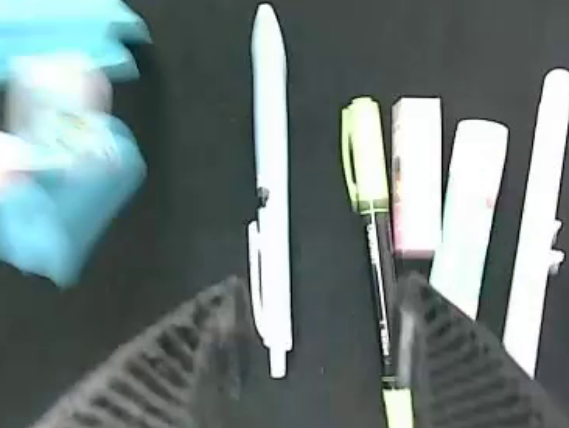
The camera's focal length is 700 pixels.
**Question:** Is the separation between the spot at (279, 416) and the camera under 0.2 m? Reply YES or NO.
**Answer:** NO

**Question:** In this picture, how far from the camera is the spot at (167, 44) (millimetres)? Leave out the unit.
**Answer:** 295

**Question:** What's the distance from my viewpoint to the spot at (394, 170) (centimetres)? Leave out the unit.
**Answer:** 29.5

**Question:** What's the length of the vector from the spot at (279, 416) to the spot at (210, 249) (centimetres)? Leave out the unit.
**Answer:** 7.2

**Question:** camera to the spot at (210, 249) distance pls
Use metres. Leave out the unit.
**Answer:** 0.288

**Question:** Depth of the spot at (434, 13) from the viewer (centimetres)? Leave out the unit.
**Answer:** 30.8

